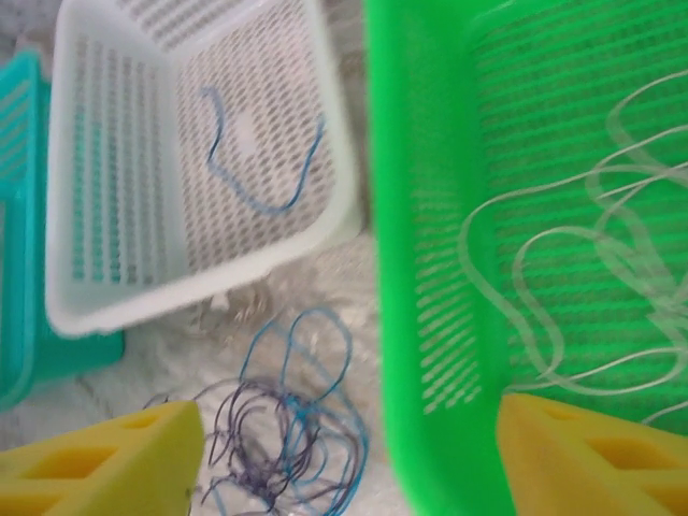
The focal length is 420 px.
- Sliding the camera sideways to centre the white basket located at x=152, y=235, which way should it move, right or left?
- Left
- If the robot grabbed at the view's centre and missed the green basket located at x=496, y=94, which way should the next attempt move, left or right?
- Right
